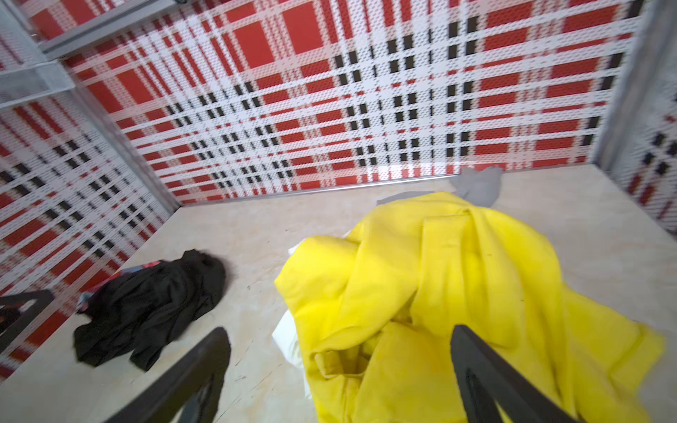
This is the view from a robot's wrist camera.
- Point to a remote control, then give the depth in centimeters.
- Not found
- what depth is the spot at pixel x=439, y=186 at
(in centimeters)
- 53.2 cm
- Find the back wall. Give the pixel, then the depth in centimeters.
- x=329, y=110, 56.7 cm
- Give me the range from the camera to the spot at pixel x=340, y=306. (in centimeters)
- 28.6 cm
